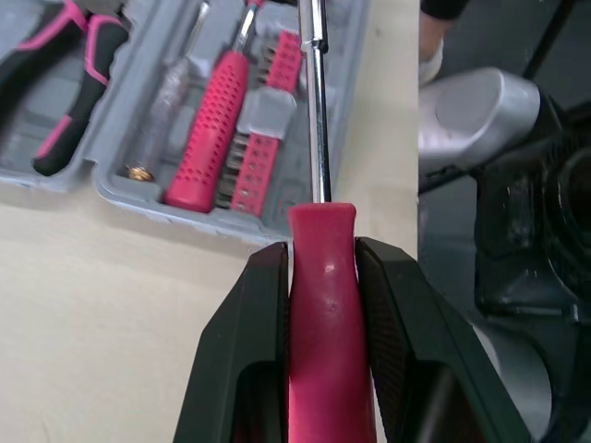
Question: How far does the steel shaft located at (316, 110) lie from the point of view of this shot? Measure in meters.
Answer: Depth: 0.109 meters.

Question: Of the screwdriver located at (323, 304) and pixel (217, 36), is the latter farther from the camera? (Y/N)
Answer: Y

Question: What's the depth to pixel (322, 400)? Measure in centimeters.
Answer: I'd say 7.6 centimeters.

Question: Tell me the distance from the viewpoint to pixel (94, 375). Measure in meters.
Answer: 0.173 meters.

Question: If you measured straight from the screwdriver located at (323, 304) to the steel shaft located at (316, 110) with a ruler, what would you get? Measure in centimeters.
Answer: Estimated: 5.8 centimeters.

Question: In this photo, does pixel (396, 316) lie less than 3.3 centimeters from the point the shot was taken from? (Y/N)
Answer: N

